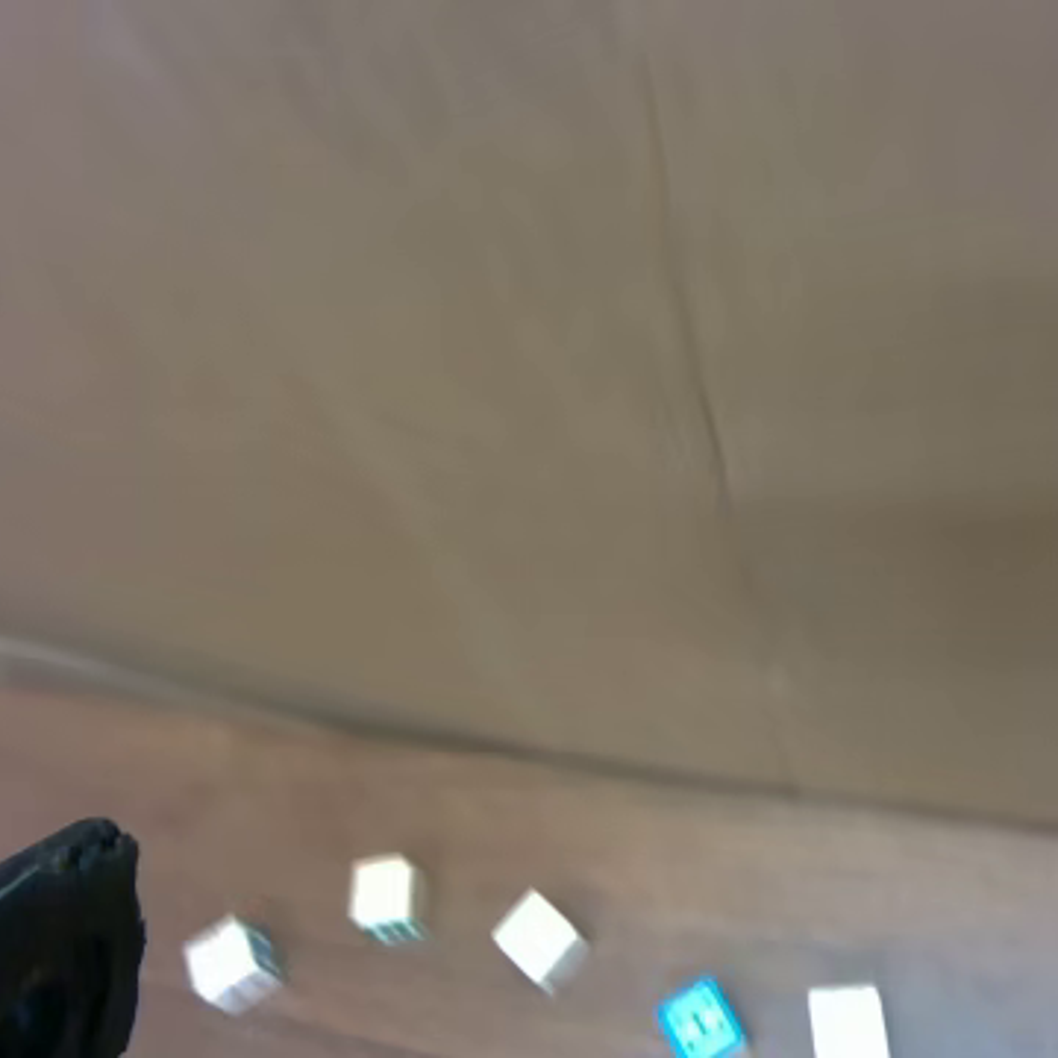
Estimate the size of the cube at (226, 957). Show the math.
Real size: about 4.5 cm
Opposite edges: (208, 928), (254, 1000)
Apparent size = sqrt((254 - 208)^2 + (1000 - 928)^2) = 85 px
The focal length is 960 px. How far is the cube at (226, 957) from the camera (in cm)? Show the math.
Depth = focal length * real size / apparent size = 960 * 4.5 / 85 = 50.8 cm
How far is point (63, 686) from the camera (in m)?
0.70
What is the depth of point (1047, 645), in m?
0.35
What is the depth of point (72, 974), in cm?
8.1
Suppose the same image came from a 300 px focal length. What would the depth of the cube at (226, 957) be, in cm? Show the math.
Depth = focal length * real size / apparent size = 300 * 4.5 / 85 = 15.9 cm
